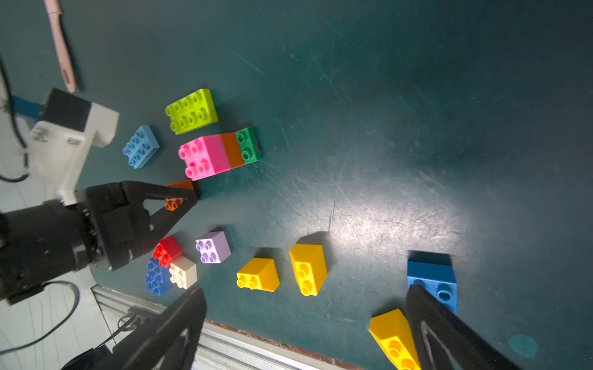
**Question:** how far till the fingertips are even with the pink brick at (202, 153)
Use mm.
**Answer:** Approximately 109 mm.

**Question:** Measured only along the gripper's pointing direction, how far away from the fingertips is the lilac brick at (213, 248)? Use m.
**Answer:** Close to 0.132 m.

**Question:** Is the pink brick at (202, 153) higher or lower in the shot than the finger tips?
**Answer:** In the shot, the pink brick at (202, 153) appears higher than the finger tips.

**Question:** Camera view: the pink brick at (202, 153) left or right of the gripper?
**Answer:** Confirmed: left.

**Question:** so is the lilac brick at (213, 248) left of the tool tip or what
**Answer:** yep

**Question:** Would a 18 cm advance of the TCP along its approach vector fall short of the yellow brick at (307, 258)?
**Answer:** nope

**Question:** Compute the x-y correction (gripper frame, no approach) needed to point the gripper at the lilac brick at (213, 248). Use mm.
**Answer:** To center the lilac brick at (213, 248) on the tool axis, the gripper moves 109 mm to the left and 96 mm down.

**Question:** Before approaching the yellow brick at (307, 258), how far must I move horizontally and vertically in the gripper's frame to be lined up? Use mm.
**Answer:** It's 6 mm to the right and 56 mm down in the gripper's frame.

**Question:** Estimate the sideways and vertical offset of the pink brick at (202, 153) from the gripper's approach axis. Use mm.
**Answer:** To center the pink brick at (202, 153) on the tool axis, the gripper moves 86 mm to the left and 28 mm up.

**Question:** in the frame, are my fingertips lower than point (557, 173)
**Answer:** Yep.

